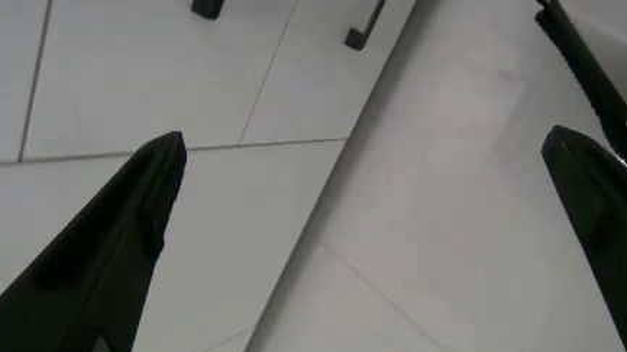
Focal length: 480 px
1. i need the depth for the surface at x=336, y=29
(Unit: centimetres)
49.1
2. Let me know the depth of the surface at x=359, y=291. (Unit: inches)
32.9
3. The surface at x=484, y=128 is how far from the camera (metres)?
0.677
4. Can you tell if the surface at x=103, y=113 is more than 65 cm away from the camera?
No
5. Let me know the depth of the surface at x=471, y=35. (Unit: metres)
0.676
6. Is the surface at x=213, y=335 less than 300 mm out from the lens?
No
